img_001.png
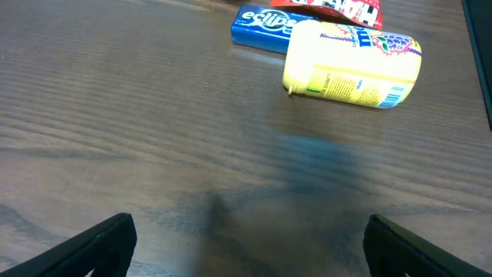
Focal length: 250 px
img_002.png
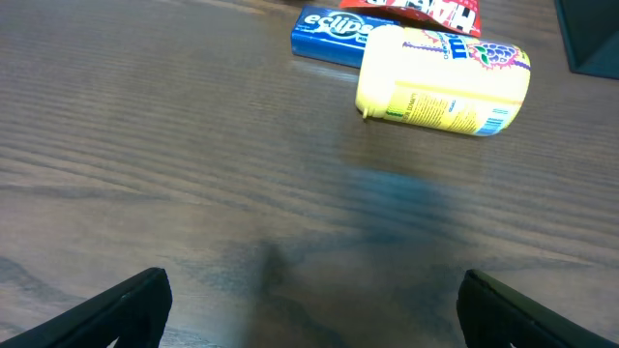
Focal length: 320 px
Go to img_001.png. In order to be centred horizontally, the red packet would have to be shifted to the left.
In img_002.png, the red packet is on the right.
